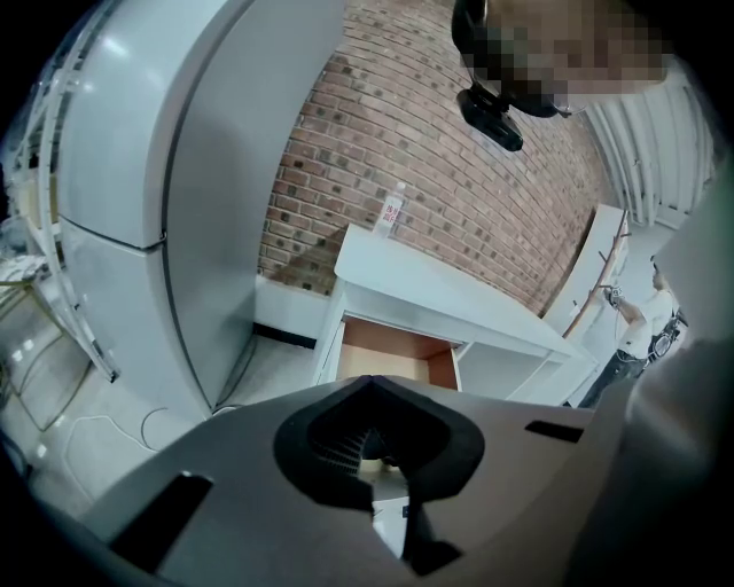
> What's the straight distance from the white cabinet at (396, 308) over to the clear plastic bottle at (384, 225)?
roughly 0.447 m
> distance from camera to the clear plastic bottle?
roughly 0.636 m
